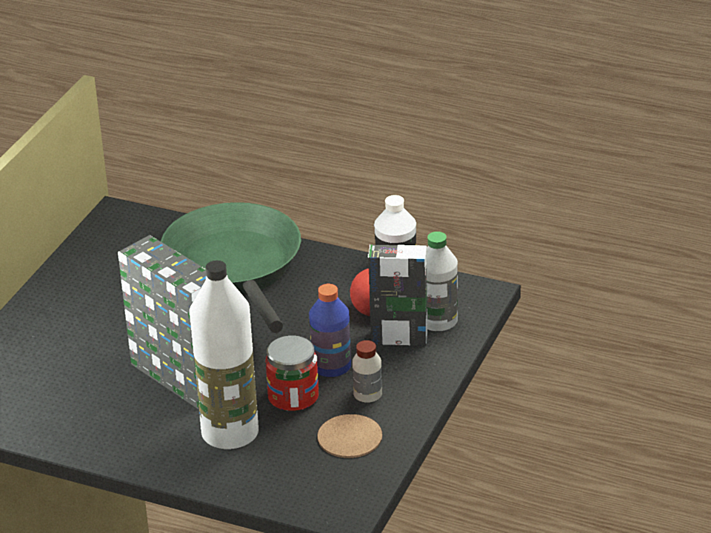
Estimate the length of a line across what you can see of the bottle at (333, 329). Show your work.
True size ≈ 6.0 cm
Opposite edges: (310, 331), (349, 329)
Apparent size = √((349 - 310)² + (331 - 329)²) = 39 px
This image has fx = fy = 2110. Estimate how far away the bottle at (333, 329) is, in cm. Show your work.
Depth = focal length · true size / apparent size = 2110 · 6.0 / 39 = 324.6 cm
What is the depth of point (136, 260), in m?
3.244
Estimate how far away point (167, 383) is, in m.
3.332
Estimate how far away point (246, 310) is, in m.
3.105
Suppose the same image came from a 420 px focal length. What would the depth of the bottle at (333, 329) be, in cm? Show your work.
Depth = focal length · true size / apparent size = 420 · 6.0 / 39 = 64.6 cm
